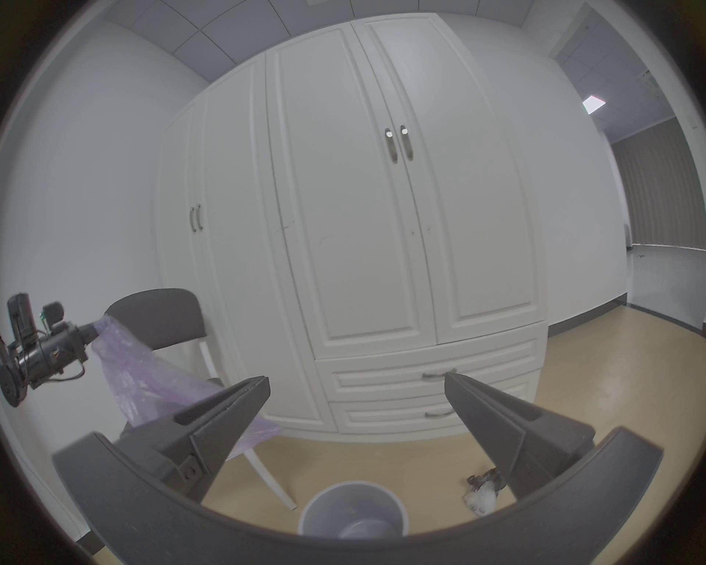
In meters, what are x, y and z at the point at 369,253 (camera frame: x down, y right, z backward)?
(-0.084, 0.049, -0.528)

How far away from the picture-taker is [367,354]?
1.888 ft

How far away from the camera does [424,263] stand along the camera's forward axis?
505 millimetres

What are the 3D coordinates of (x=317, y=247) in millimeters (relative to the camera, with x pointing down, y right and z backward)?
(-104, -102, -552)

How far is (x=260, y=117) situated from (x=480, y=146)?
748mm

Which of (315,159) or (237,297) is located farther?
(237,297)

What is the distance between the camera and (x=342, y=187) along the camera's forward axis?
0.51 metres

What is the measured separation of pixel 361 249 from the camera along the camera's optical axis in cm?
53.1

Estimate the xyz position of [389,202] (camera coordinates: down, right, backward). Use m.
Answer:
(-0.223, 0.103, -0.497)

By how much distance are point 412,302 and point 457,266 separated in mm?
165

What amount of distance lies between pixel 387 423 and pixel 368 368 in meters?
0.27

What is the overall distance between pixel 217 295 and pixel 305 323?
395mm

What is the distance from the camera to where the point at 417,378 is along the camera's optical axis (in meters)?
0.55

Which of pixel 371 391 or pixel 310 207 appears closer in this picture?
pixel 310 207

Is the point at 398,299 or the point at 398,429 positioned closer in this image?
the point at 398,299

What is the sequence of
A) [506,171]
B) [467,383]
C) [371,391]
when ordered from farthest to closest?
[371,391] → [506,171] → [467,383]

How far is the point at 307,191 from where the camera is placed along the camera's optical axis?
531mm

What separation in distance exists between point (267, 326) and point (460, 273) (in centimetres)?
64.6

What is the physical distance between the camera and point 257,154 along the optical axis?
0.54 metres

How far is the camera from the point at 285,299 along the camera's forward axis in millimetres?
598

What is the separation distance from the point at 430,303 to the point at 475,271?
16.1 cm

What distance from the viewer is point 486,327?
0.49m

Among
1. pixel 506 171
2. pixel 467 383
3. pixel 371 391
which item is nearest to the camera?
pixel 467 383
